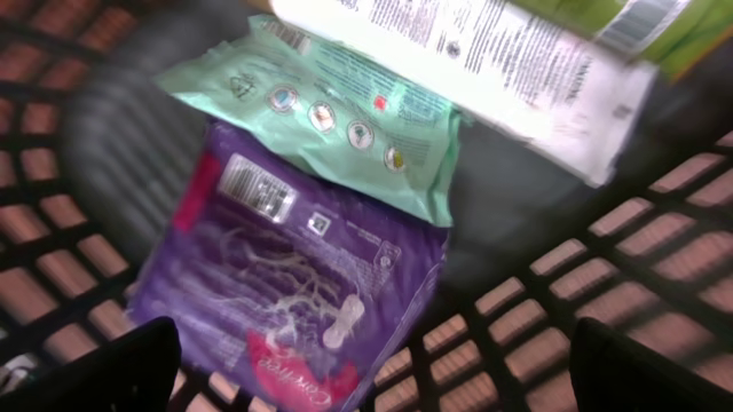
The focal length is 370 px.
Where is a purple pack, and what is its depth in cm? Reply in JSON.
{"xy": [291, 269], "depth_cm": 17.4}
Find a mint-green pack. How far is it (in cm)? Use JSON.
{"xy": [347, 119], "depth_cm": 16.3}
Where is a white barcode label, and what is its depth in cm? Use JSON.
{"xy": [247, 183], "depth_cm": 16.8}
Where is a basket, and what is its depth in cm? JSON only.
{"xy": [612, 253], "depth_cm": 17.7}
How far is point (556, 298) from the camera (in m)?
0.182
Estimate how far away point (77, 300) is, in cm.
18.6
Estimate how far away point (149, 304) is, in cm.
18.0
